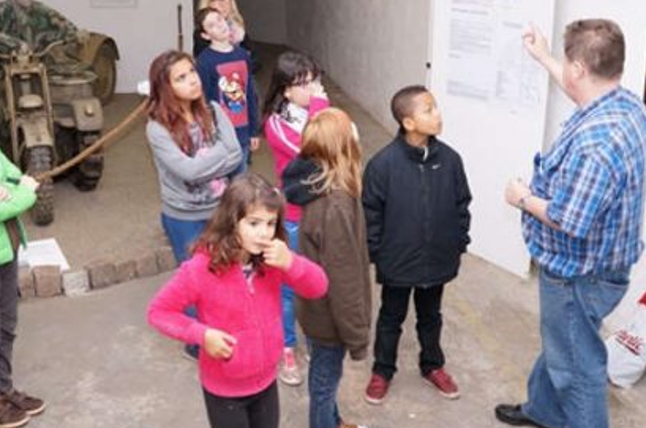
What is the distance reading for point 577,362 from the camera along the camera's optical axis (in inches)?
154

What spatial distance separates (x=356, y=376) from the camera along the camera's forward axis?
492 cm

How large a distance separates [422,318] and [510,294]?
5.08 ft

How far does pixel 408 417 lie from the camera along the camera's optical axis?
4556mm

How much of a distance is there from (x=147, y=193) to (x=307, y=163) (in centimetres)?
404

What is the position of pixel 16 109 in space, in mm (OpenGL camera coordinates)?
(-2449, 833, -7234)

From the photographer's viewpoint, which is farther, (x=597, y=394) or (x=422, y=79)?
(x=422, y=79)

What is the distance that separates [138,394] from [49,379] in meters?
0.51

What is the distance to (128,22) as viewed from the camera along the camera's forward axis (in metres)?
10.5

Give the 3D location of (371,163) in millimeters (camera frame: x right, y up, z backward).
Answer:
(224, 233, -4233)

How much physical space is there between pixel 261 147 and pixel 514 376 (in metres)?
4.58

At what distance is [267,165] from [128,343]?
3374 mm

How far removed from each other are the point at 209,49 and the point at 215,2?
50cm

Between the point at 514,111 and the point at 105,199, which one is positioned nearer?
the point at 514,111

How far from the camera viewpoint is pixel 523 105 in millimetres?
6011

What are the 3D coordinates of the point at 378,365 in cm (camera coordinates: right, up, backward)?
(28, -77, -470)

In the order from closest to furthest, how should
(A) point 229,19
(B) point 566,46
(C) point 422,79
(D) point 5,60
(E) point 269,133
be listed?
(B) point 566,46 → (E) point 269,133 → (A) point 229,19 → (D) point 5,60 → (C) point 422,79

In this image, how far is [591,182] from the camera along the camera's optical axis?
351 centimetres

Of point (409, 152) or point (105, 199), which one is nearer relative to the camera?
point (409, 152)

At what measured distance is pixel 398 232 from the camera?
4256 millimetres

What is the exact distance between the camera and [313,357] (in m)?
3.83

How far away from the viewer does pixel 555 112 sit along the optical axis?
232 inches

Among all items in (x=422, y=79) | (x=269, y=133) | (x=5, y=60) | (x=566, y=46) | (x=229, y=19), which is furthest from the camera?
(x=422, y=79)
